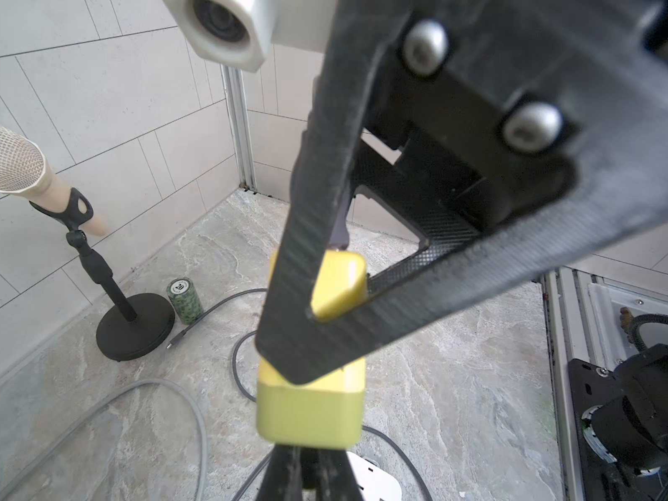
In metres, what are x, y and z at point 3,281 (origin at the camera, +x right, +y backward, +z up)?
(-0.464, -0.350, -0.040)

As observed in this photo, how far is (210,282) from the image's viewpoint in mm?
497

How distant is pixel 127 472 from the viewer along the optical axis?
0.956 ft

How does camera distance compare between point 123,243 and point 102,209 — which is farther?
point 123,243

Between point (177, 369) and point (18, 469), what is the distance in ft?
0.609

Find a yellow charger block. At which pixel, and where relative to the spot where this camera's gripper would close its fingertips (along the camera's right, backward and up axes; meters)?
(311, 412), offset (0.002, 0.021, 0.015)

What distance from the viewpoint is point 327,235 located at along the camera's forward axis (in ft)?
0.205

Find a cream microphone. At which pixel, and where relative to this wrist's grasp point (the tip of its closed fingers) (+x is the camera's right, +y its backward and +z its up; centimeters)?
(1,158), offset (-25.2, -10.7, 12.3)

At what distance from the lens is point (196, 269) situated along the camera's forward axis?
51.6cm

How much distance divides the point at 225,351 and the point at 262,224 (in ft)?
0.968

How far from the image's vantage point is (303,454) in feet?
0.243

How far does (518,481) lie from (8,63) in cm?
75.3

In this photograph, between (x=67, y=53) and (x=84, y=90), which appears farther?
(x=84, y=90)

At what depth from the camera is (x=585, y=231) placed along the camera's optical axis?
0.173 feet

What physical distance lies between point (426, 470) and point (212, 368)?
11.91 inches

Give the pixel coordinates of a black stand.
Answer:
[136,325]

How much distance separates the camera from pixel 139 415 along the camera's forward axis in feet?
1.092

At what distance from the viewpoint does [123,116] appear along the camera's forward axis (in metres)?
0.439

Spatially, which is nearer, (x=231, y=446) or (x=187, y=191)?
(x=231, y=446)

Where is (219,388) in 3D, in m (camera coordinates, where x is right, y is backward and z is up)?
(-0.159, -0.367, -0.179)
